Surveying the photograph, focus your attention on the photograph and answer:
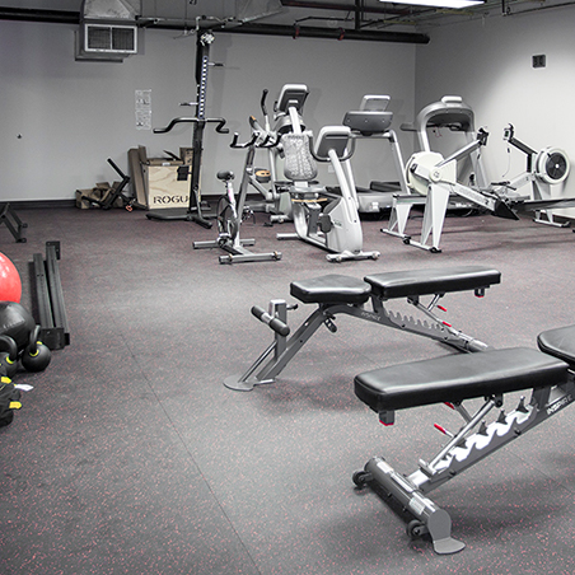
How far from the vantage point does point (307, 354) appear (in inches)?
152

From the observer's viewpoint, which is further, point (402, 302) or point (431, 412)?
point (402, 302)

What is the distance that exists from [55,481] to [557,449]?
187cm

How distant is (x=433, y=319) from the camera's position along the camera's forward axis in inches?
165

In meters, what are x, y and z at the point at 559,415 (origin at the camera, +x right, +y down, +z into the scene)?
(1.17, 0.55, 3.12)

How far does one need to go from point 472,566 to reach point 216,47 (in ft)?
31.1

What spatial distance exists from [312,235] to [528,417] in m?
5.01

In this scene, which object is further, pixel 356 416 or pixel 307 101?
pixel 307 101

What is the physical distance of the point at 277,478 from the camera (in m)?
2.56

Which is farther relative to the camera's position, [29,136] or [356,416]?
[29,136]

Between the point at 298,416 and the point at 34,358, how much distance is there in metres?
1.37

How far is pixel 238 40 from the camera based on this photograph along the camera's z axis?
34.2ft

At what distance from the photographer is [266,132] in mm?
6682

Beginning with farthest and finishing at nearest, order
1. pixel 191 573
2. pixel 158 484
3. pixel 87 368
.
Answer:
pixel 87 368
pixel 158 484
pixel 191 573

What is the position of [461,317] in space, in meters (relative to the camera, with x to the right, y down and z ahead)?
(1.12, 0.19, 4.60)

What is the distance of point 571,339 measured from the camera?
8.42 feet

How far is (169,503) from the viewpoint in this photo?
2.39 m

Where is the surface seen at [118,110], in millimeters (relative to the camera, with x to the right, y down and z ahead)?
(-2412, -2540, 10030)

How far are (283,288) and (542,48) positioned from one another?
18.0ft

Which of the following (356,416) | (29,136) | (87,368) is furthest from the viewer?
(29,136)

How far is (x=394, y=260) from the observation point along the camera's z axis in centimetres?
643

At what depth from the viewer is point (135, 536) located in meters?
2.19

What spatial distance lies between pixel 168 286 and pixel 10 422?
257 cm
